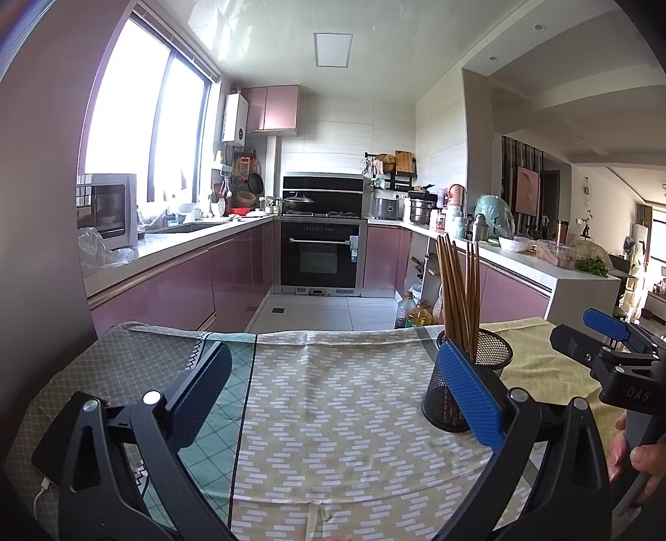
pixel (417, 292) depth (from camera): 1.98 m.
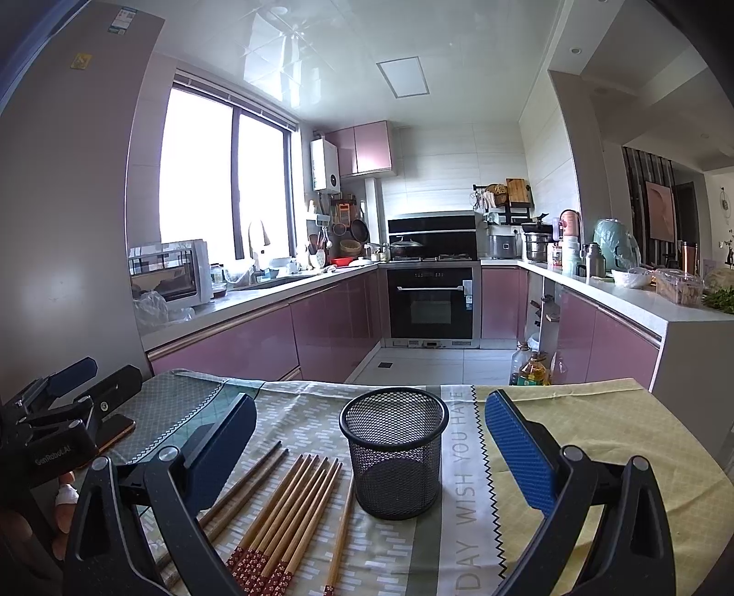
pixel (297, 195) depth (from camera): 2.32 m.
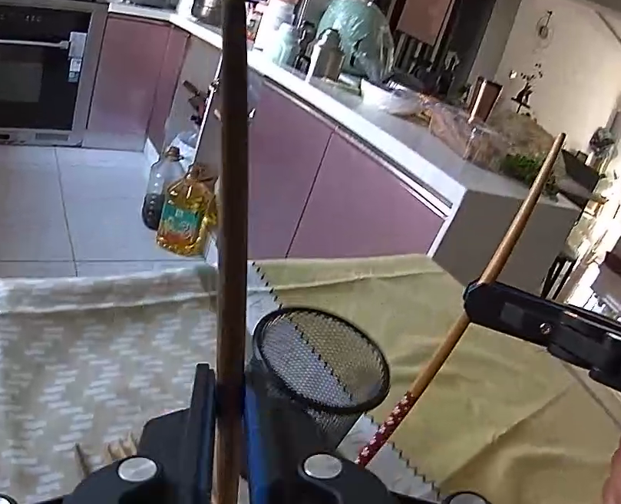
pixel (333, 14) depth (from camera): 1.66 m.
